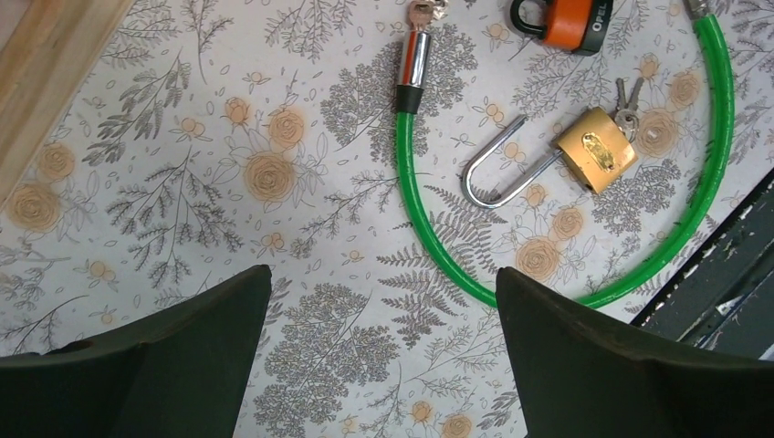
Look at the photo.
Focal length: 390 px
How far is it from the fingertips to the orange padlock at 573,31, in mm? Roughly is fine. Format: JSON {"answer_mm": 257}
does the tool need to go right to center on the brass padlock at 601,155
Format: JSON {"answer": true}
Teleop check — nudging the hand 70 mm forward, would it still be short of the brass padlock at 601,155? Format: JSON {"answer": true}
